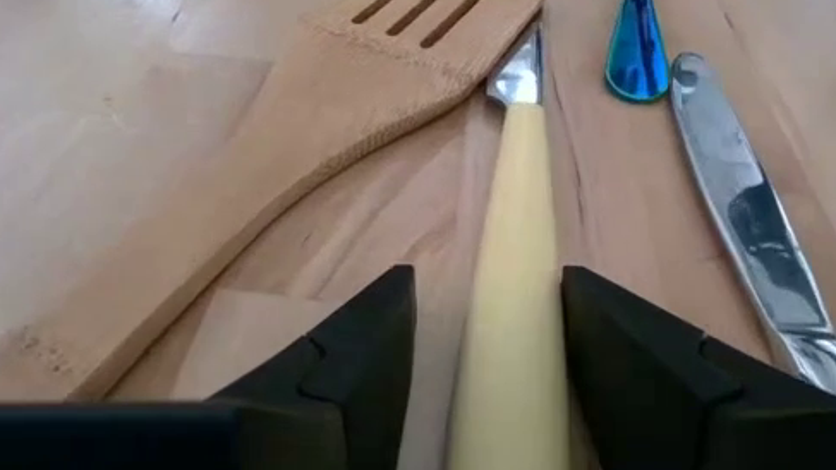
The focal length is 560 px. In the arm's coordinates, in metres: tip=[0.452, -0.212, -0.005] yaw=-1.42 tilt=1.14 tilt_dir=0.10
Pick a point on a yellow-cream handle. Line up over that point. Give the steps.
Yellow-cream handle: pixel (508, 434)
Where the gripper would land: (490, 295)
Error right in the image: about 0.000 m
Error up in the image: about -0.029 m
Image right, in the arm's axes = (cos(yaw), sin(yaw)) = (cos(-1.42), sin(-1.42)) = (0.150, -0.989)
Image up, in the arm's axes = (-sin(yaw), cos(yaw)) = (0.989, 0.150)
Move = error right * image right + error up * image up = 0.000 * (0.150, -0.989) + (-0.029) * (0.989, 0.150) = (-0.029, -0.004) m
New position = tip + move = (0.452, -0.212) + (-0.029, -0.004) = (0.423, -0.216) m
Distance to move = sqrt((-0.029)^2 + (-0.004)^2) = 0.029 m
Lined up to begin with (within 0.02 m)? 0.029 >= 0.02, so no
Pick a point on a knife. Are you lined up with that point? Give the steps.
Knife: pixel (809, 350)
Where the gripper would land: (490, 295)
Error right in the image: about 0.056 m
Error up in the image: about -0.014 m
Image right, in the arm's axes = (cos(yaw), sin(yaw)) = (cos(-1.42), sin(-1.42)) = (0.150, -0.989)
Image up, in the arm's axes = (-sin(yaw), cos(yaw)) = (0.989, 0.150)
Move = error right * image right + error up * image up = 0.056 * (0.150, -0.989) + (-0.014) * (0.989, 0.150) = (-0.005, -0.057) m
New position = tip + move = (0.452, -0.212) + (-0.005, -0.057) = (0.447, -0.269) m
Distance to move = sqrt((-0.005)^2 + (-0.057)^2) = 0.057 m
Lined up (within 0.02 m)? 0.057 >= 0.02, so no
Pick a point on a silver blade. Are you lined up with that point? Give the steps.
Silver blade: pixel (515, 79)
Where the gripper would land: (490, 295)
Error right in the image: about 0.010 m
Error up in the image: about 0.063 m
Image right, in the arm's axes = (cos(yaw), sin(yaw)) = (cos(-1.42), sin(-1.42)) = (0.150, -0.989)
Image up, in the arm's axes = (-sin(yaw), cos(yaw)) = (0.989, 0.150)
Move = error right * image right + error up * image up = 0.010 * (0.150, -0.989) + 0.063 * (0.989, 0.150) = (0.064, 0.000) m
New position = tip + move = (0.452, -0.212) + (0.064, 0.000) = (0.516, -0.212) m
Distance to move = sqrt(0.064^2 + 0.000^2) = 0.064 m
Lined up (within 0.02 m)? 0.064 >= 0.02, so no
